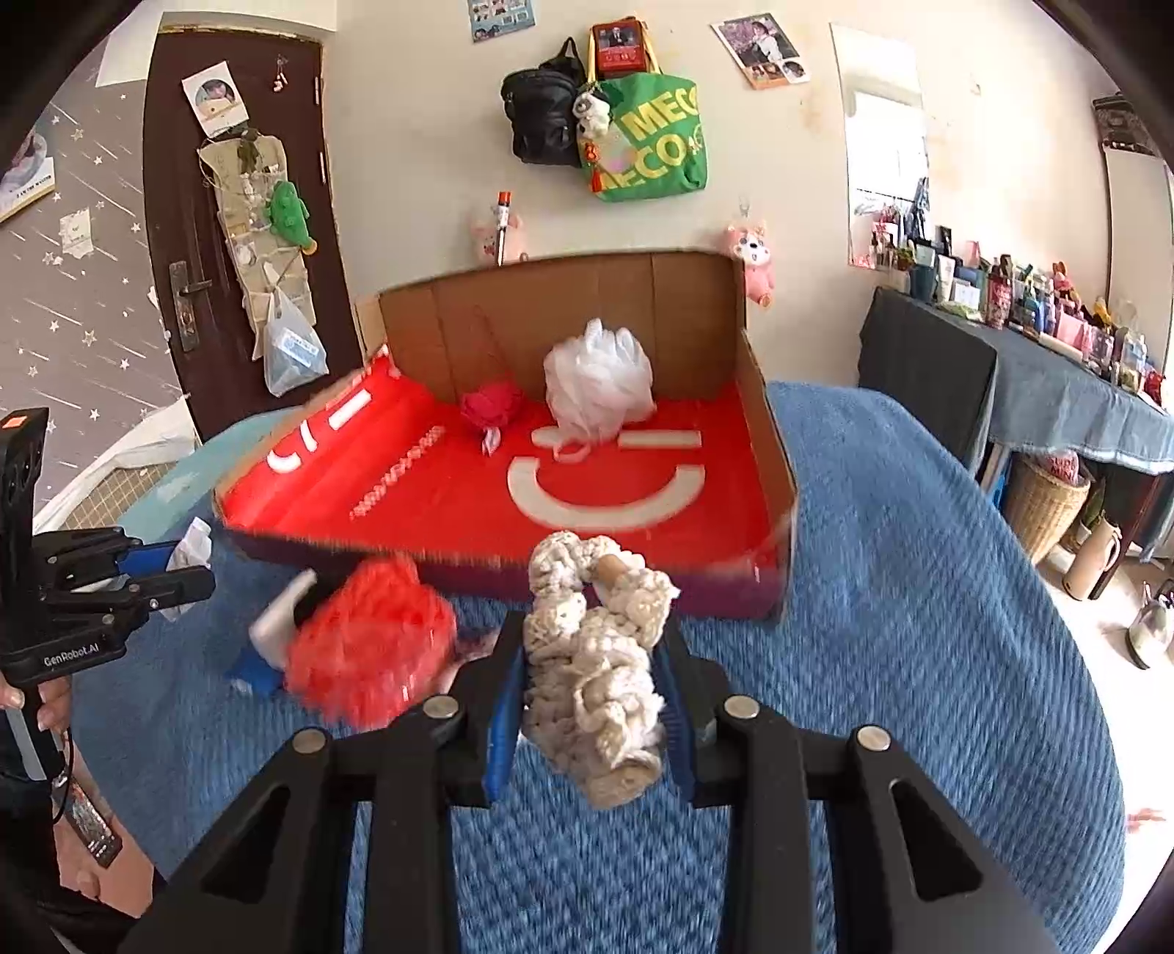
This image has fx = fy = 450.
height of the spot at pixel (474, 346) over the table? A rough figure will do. Its height is 7cm.
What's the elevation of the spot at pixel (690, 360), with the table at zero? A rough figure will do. Its height is 4cm.
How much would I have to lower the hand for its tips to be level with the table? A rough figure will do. I'd estimate 6cm.
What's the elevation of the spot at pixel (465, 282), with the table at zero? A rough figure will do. Its height is 13cm.
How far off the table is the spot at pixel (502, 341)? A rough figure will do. Its height is 7cm.
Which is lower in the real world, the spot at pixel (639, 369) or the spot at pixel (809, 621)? The spot at pixel (809, 621) is lower.
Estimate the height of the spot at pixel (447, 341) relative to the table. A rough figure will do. It's 7cm up.
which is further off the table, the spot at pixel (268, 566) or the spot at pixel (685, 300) The spot at pixel (685, 300) is higher.
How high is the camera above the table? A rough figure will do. It's 16cm up.
